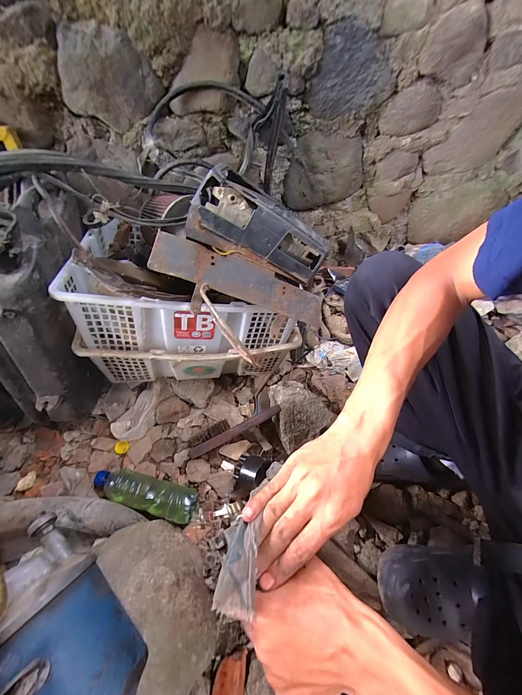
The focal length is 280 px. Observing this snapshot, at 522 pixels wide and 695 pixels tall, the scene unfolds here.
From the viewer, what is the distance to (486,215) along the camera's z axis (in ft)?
3.047

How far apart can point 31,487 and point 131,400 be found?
0.267m

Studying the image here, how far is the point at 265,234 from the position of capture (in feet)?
1.647

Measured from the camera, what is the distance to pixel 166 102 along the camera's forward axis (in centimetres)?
62.0

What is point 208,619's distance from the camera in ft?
1.201

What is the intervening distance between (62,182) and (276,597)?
63.0cm

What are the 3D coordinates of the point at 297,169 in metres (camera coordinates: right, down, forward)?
(0.102, -0.502, 0.779)

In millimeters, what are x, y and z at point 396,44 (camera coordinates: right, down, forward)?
(300, -671, 611)

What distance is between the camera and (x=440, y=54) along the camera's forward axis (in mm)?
602

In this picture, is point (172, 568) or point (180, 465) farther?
point (180, 465)

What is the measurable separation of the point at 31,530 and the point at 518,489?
0.566 m

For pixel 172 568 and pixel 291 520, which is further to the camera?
pixel 172 568

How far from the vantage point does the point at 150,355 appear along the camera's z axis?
55.1 cm

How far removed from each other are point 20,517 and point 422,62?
122.8 cm

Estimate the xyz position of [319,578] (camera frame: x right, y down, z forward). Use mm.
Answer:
(52, 207, 248)

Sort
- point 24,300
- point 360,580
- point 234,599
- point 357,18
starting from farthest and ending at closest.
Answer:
point 357,18, point 360,580, point 24,300, point 234,599

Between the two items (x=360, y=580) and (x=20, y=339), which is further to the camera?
(x=360, y=580)

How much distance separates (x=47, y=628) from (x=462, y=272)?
54.3 centimetres

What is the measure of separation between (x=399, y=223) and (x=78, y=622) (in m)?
1.155

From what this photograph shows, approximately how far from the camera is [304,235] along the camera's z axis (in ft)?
1.647

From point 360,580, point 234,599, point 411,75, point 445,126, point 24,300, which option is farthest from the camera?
point 445,126

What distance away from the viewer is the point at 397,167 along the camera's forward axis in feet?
2.612

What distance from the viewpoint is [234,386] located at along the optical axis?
77.5 centimetres
